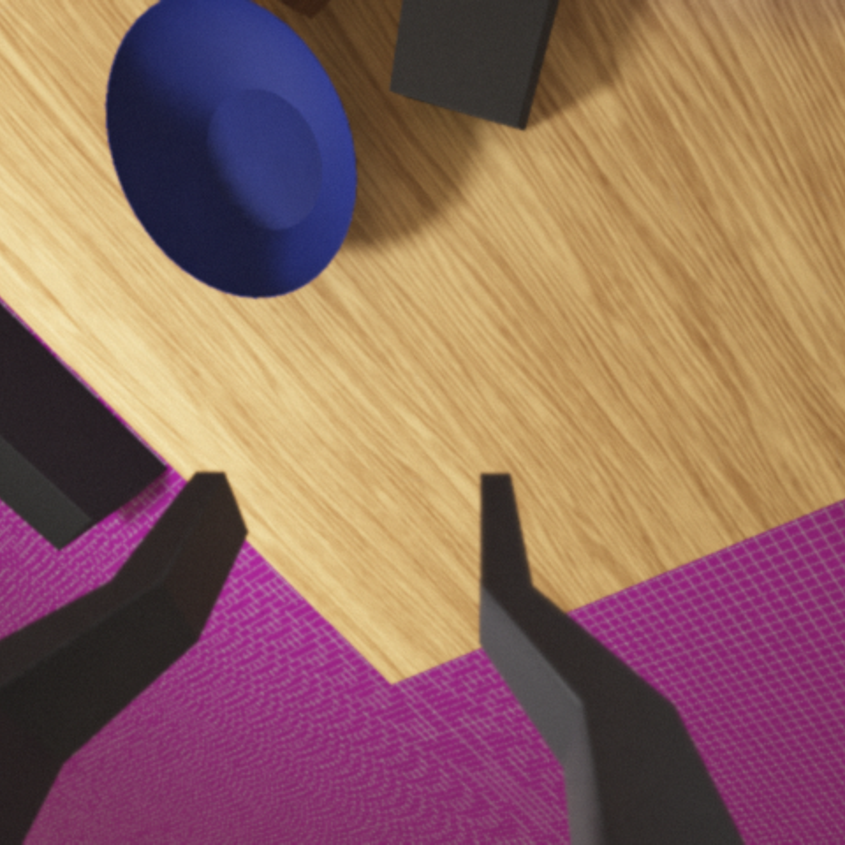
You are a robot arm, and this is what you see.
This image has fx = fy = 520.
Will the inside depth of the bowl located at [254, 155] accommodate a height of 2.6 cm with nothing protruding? yes
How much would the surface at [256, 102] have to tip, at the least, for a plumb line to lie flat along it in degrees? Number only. 90
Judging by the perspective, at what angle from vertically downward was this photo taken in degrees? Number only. 31
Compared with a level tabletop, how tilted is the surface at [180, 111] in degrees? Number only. 36
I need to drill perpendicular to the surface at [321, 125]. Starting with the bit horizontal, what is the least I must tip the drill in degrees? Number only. 56
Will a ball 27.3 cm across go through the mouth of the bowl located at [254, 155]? no
